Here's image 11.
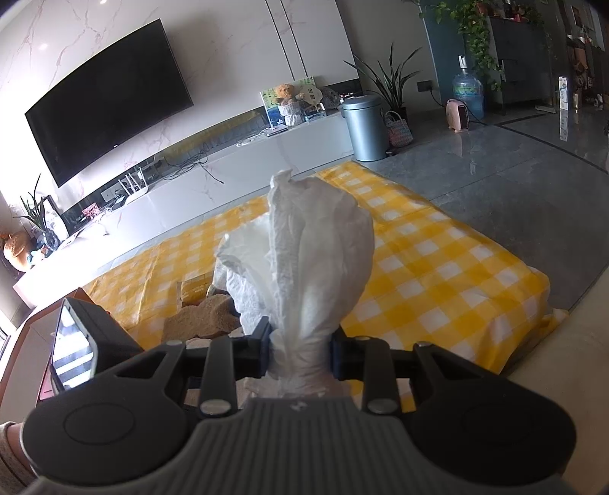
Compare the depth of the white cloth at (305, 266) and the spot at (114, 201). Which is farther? The spot at (114, 201).
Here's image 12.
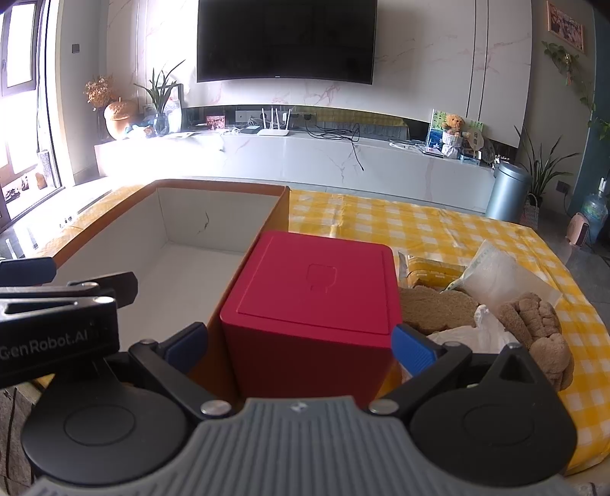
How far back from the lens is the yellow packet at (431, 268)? 0.340 metres.
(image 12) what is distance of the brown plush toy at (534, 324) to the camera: 0.211 metres.
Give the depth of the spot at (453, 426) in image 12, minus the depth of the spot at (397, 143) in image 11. -1.590 metres.
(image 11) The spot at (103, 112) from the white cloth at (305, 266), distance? 1.908 metres.
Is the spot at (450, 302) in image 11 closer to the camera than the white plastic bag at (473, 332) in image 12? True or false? False.
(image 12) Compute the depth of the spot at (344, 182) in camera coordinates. 1.645 metres.
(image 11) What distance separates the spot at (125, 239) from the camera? 1.611 metres.
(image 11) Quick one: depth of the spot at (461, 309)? 0.275 metres.
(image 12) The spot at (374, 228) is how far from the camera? 0.481 metres.
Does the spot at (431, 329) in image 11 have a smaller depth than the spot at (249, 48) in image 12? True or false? True.
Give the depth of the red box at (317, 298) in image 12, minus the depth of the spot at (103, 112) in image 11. -1.090 metres.
